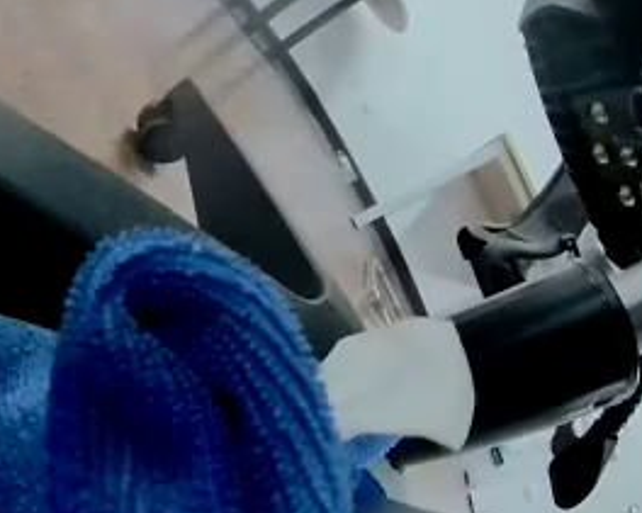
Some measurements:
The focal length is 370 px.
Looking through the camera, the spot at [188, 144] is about 27.3 centimeters away.
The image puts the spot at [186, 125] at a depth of 29.3 centimeters.
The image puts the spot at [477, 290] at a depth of 256.6 centimeters.
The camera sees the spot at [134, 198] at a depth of 9.2 centimeters.
